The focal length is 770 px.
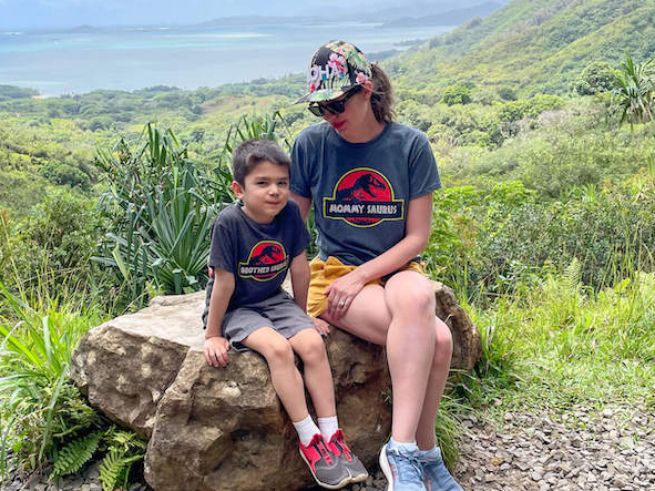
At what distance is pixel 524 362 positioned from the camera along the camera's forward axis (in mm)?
4070

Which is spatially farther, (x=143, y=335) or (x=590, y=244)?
(x=590, y=244)

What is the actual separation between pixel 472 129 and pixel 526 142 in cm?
627

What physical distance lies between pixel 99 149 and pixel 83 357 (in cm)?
231

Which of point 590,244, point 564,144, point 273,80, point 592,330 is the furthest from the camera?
point 273,80

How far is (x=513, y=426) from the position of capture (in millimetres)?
3493

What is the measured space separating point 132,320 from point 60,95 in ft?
122

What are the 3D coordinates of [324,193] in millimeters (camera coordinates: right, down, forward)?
(-14, -204, 2980)

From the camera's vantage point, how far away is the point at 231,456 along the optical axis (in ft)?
9.41

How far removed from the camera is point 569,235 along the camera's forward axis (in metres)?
11.7

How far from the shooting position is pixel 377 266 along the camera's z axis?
2.86m

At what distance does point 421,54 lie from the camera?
58231 mm

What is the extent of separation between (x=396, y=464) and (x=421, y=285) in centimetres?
62

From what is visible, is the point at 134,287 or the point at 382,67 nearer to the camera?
the point at 382,67

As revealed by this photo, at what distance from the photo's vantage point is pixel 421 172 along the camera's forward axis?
288 centimetres

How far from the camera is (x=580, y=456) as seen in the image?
10.8 ft

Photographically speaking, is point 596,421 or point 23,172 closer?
point 596,421

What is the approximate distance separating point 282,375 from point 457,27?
66005 millimetres

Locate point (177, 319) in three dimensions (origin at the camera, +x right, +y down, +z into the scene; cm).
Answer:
(-63, 31, 323)

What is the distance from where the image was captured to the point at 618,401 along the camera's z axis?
3.74 m

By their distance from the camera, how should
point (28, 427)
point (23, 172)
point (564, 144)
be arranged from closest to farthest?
1. point (28, 427)
2. point (23, 172)
3. point (564, 144)

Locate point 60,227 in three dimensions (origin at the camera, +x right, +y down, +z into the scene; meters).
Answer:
(-2.36, -0.16, 6.71)

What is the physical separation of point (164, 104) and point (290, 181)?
94.4 ft
